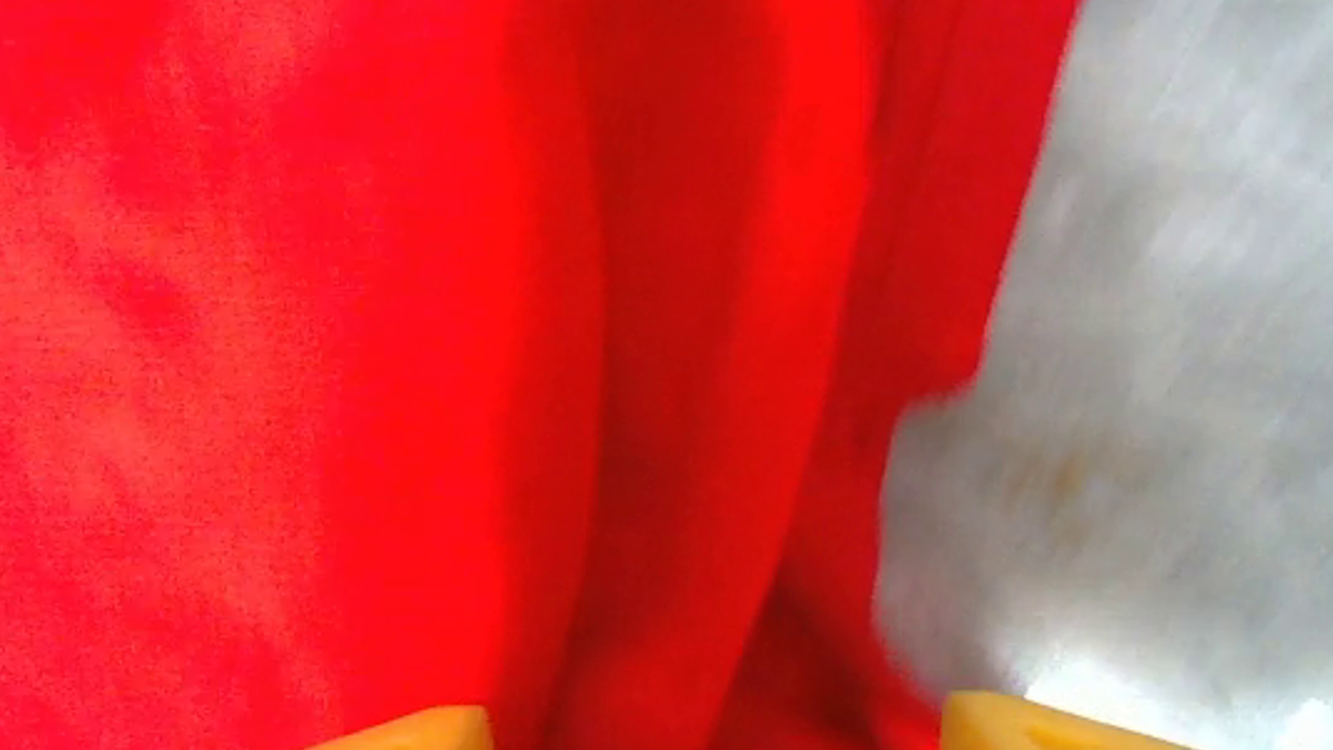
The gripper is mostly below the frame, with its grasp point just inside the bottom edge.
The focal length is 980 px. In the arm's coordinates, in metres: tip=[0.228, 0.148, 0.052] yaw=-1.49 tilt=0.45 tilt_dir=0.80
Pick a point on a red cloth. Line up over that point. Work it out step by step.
Red cloth: at (462, 195)
Spot straight below the gripper: (793, 626)
Offset right in the picture ≈ -0.036 m
Offset up in the picture ≈ 0.055 m
Picture right, in the arm's axes = (cos(yaw), sin(yaw)) = (cos(-1.49), sin(-1.49)) = (0.081, -0.997)
Picture up, in the arm's axes = (-sin(yaw), cos(yaw)) = (0.997, 0.081)
Move = offset right * picture right + offset up * picture up = -0.036 * (0.081, -0.997) + 0.055 * (0.997, 0.081) = (0.052, 0.040) m
Target = tip + move = (0.228, 0.148) + (0.052, 0.040) = (0.280, 0.188) m
Length of the move = sqrt(0.052^2 + 0.040^2) = 0.066 m
Lined up to begin with (within 0.02 m)? 0.066 >= 0.02, so no
